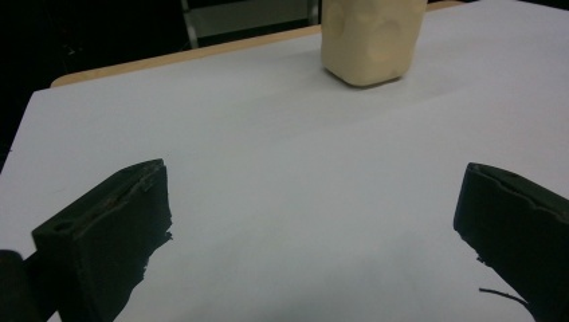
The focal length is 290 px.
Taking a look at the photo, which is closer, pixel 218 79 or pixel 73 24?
pixel 218 79

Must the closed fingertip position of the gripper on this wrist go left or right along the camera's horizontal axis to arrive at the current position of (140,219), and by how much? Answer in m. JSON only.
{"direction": "left", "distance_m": 0.046}

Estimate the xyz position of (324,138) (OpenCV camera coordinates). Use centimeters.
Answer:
(3.4, -1.8, 24.6)

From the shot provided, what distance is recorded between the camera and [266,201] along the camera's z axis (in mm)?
195

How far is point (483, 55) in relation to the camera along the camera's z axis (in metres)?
0.367

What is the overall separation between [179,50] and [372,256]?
1.728 m

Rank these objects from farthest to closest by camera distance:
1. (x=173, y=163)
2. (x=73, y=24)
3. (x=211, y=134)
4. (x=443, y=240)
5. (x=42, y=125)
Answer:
(x=73, y=24) > (x=42, y=125) > (x=211, y=134) > (x=173, y=163) > (x=443, y=240)

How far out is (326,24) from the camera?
309 mm

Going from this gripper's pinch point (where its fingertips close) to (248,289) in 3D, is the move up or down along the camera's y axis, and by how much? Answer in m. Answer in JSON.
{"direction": "down", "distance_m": 0.060}

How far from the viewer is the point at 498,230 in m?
0.075

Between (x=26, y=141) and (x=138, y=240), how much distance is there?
0.894ft

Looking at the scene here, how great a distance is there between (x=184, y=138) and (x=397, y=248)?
0.188 metres

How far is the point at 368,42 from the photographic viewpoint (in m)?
0.272

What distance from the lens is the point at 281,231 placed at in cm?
17.8

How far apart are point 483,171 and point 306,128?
0.606 feet

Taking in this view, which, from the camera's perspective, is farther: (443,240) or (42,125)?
(42,125)

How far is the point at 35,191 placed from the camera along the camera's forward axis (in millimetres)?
210

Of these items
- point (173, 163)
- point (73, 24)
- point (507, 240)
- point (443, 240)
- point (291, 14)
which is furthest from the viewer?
point (291, 14)

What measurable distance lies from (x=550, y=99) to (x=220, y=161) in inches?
12.59

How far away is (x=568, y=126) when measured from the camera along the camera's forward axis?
248 mm

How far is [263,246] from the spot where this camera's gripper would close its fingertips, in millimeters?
75

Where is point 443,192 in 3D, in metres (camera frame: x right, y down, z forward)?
(0.109, 0.022, 0.196)

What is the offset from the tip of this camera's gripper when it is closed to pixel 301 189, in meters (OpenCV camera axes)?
(0.002, 0.014, 0.090)

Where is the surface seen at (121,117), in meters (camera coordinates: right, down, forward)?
(-0.158, -0.042, 0.282)

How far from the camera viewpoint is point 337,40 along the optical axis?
11.78 inches

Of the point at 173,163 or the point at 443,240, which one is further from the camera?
the point at 173,163

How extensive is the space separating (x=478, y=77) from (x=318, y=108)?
0.634ft
